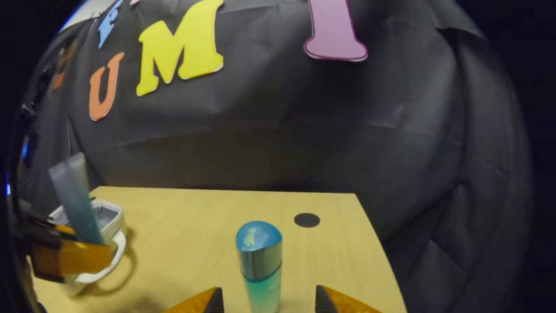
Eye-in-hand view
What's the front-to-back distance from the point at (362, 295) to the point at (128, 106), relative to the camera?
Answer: 40.5 centimeters.
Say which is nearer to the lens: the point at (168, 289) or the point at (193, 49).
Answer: The point at (168, 289).
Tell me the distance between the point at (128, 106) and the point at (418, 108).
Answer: 92.2 centimeters.
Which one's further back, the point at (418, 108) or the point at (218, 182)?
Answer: The point at (218, 182).
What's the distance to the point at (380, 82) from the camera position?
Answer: 55.8 centimeters.
